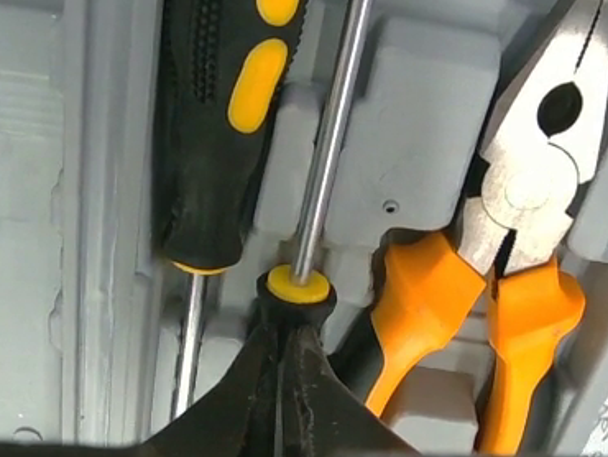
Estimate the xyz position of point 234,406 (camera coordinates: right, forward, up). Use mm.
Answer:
(-10, 92, -26)

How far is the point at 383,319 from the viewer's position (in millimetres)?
140

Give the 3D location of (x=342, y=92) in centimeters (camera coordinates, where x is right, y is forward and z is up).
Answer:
(0.7, 11.6, 2.4)

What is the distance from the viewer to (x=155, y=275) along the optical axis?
132mm

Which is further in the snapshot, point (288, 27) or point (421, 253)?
point (421, 253)

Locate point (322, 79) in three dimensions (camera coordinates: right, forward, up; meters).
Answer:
(0.004, 0.125, 0.028)

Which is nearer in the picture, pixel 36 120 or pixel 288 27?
pixel 288 27

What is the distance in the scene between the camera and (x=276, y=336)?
0.131m

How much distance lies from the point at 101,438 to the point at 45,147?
0.069m

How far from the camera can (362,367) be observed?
14.1cm

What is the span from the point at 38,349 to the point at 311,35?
0.099 metres

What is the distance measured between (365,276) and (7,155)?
0.261ft

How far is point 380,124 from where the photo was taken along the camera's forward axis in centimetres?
12.3

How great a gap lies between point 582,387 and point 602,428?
0.043 metres

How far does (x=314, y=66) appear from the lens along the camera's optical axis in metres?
0.124

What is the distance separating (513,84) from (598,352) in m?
0.065

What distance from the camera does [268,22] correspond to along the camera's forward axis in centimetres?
10.5

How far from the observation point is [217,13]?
0.103 meters

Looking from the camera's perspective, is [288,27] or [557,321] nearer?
[288,27]

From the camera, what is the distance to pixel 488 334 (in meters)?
0.150

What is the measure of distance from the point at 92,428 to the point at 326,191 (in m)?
0.079
